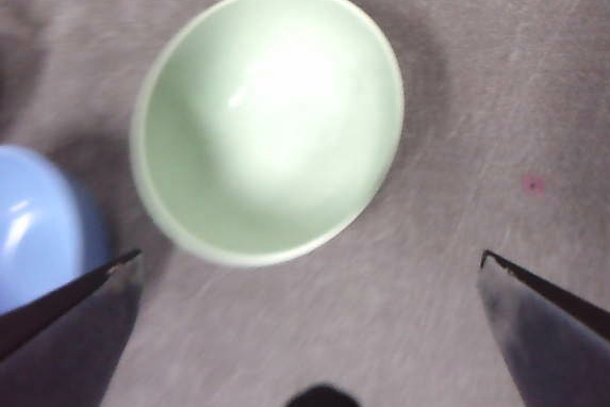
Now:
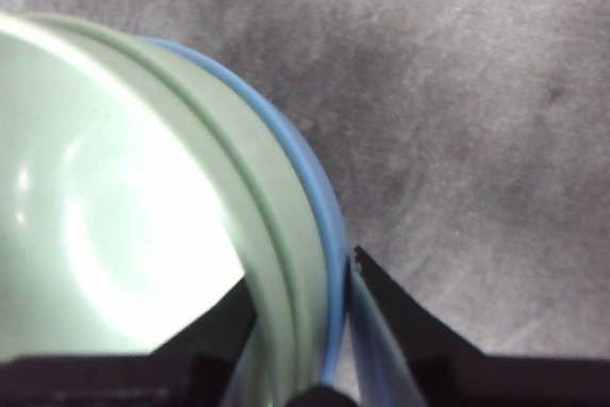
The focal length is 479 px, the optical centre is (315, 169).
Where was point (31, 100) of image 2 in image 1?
out of view
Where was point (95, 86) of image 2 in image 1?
out of view
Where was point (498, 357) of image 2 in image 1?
on the gripper
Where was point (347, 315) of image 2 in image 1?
on the gripper
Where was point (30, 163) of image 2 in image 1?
out of view
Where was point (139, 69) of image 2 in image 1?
out of view
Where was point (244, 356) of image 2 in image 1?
on the gripper
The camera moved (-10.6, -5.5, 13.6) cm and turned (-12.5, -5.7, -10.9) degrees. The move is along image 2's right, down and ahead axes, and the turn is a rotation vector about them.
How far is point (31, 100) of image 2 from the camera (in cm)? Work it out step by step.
Same point in image 1: out of view, so can't triangulate
Estimated depth: about 14.0 cm
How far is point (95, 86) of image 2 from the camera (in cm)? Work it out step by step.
Same point in image 1: out of view, so can't triangulate
Estimated depth: about 13.9 cm
